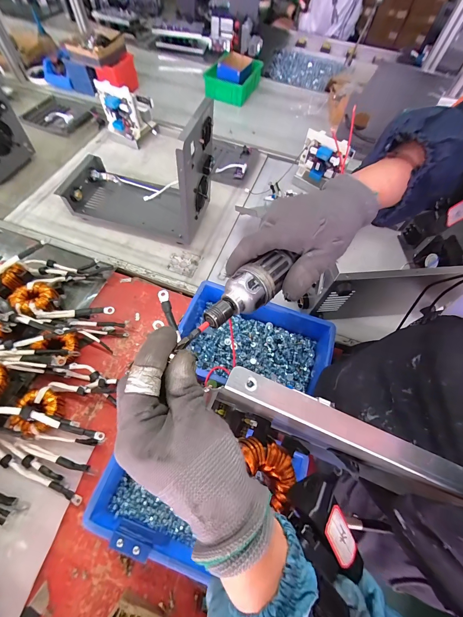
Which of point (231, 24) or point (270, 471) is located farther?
point (231, 24)

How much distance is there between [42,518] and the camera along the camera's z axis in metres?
0.429

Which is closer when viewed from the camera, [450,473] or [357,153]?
[450,473]

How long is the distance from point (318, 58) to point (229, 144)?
5.246ft

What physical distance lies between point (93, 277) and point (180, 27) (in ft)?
4.775

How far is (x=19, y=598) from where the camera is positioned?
0.386 m

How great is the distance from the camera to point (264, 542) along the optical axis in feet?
0.489

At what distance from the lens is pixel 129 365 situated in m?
0.559

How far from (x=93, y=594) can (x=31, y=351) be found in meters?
0.411

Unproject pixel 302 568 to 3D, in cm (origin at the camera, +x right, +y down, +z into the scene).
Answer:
(4.4, 16.2, 16.0)

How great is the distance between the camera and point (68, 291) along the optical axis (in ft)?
2.043

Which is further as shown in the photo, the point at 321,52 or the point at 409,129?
the point at 321,52

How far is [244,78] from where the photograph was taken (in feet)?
3.614

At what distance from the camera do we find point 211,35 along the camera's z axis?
4.165ft

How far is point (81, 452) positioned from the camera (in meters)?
0.465

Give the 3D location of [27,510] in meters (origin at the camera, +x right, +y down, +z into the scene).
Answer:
(-0.341, 0.339, 0.429)

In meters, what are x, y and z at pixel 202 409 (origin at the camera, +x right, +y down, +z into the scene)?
(-0.019, 0.066, 0.168)

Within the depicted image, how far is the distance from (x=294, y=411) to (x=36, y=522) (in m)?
0.542

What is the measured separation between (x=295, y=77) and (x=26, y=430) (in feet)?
7.544

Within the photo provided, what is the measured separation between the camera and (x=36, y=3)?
56.03 inches

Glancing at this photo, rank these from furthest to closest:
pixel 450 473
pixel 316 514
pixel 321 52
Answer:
pixel 321 52, pixel 316 514, pixel 450 473

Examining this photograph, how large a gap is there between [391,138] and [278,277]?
181 millimetres

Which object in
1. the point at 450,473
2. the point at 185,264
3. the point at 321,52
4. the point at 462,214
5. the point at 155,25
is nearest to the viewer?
the point at 450,473
